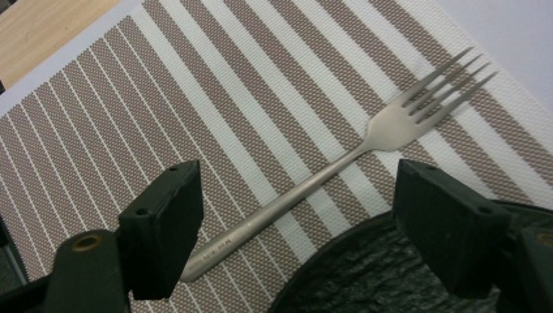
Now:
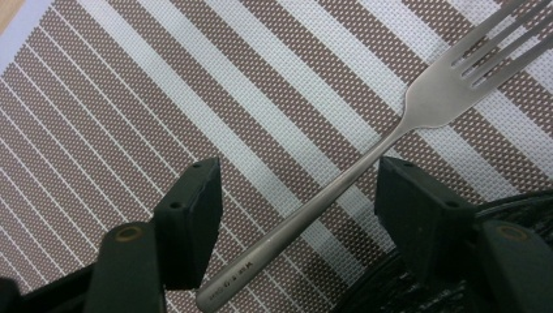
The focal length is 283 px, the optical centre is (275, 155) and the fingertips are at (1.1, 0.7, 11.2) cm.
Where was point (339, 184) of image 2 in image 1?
[309, 185]
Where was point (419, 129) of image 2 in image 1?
[376, 151]
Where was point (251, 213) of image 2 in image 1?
[237, 200]
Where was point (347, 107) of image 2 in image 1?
[324, 127]
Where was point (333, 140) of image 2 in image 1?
[310, 150]
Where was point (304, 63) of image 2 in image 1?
[297, 91]
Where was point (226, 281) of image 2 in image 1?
[206, 254]
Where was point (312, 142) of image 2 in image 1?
[294, 150]
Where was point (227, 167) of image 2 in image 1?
[225, 161]
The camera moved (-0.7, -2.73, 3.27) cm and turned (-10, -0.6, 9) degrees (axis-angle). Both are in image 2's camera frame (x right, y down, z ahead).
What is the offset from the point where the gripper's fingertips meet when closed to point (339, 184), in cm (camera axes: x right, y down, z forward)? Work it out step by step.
In image 1: (309, 185)
Lens distortion: small
Corrected for the turn = (309, 185) rotated by (10, 0.6, -9) degrees = (312, 130)
Parallax in y = 130 - 184 = -54 px
Pixels from centre = 130 - 155 = -25 px
Depth = (focal length · move down - pixels from centre · move ahead) / parallax = (283 · (-2.73) - (-25) · 3.27) / (-54) = (-772.59 - (-81.75)) / (-54) = -690.84 / (-54) = 12.8 cm
Right of the camera = (x - centre x) · depth / focal length = (339 - 275) · 12.8 / 283 = 2.9 cm
Down from the camera = (y - centre y) · depth / focal length = (184 - 155) · 12.8 / 283 = 1.3 cm
Offset = (right, down, depth) - fingertips = (2.9, 1.3, 12.8) - (1.1, 0.7, 11.2) = (1.8, 0.6, 1.6) cm
Is that point where the fingertips would close? maybe
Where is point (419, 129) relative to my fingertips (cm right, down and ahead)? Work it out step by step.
In image 1: (376, 151)
Lens distortion: small
Corrected for the turn = (376, 151) rotated by (10, 0.6, -9) degrees = (376, 84)
Parallax in y = 84 - 129 = -45 px
Pixels from centre = 84 - 155 = -71 px
Depth = (focal length · move down - pixels from centre · move ahead) / parallax = (283 · (-2.73) - (-71) · 3.27) / (-45) = (-772.59 - (-232.17)) / (-45) = -540.42 / (-45) = 12.0 cm
Right of the camera = (x - centre x) · depth / focal length = (419 - 275) · 12.0 / 283 = 6.1 cm
Down from the camera = (y - centre y) · depth / focal length = (129 - 155) · 12.0 / 283 = -1.1 cm
Offset = (right, down, depth) - fingertips = (6.1, -1.1, 12.0) - (1.1, 0.7, 11.2) = (5.0, -1.8, 0.8) cm
Is that point where the fingertips would close? no
